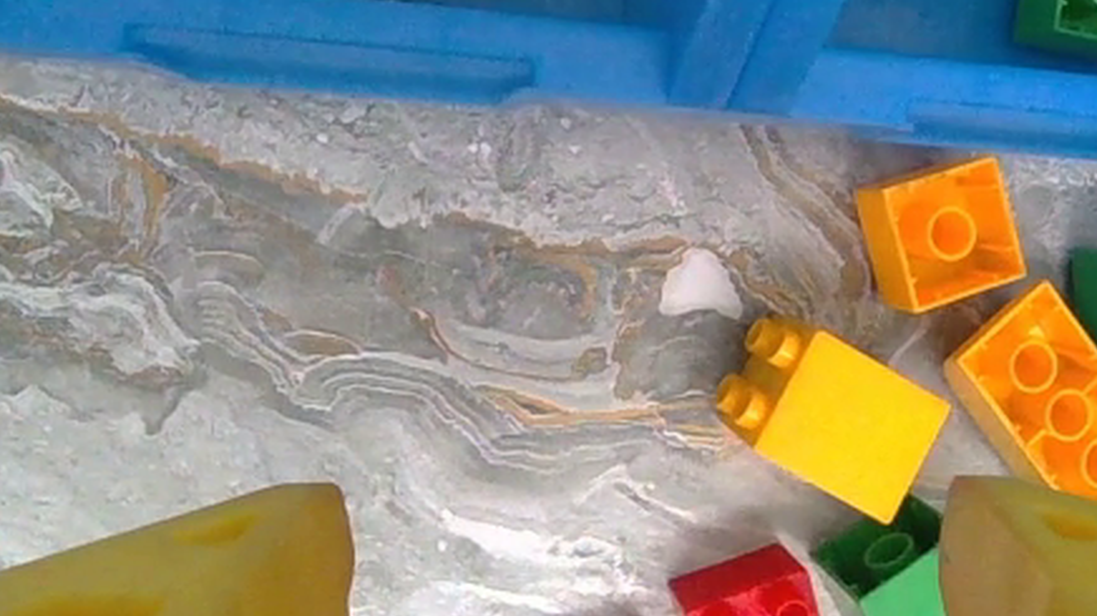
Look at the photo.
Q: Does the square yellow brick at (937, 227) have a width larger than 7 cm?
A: no
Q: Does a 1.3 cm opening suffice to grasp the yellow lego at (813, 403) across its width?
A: no
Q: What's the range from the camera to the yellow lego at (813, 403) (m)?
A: Close to 0.225 m.
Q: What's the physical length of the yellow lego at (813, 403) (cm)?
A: Roughly 4.6 cm.
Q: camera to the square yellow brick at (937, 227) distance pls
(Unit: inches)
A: I'd say 9.7 in.
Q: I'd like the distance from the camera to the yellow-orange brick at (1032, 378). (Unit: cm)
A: I'd say 24.9 cm.
